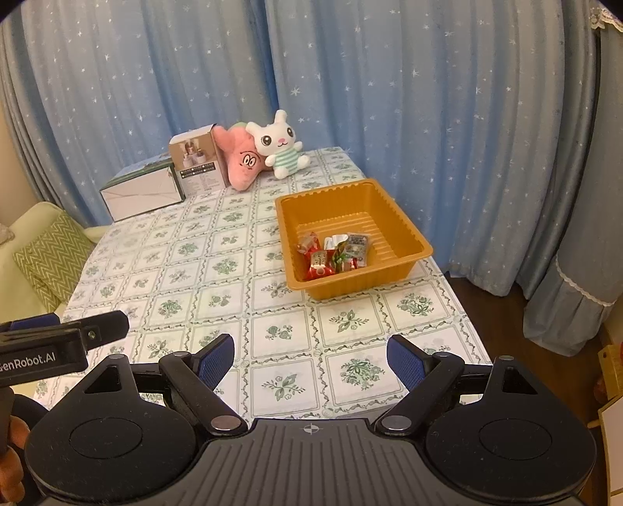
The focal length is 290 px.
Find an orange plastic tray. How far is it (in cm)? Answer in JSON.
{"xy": [358, 206], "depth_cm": 61.0}
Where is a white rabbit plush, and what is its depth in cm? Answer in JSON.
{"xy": [275, 141], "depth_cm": 73.9}
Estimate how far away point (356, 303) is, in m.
0.437
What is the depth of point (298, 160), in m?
0.792
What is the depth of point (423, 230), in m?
1.169
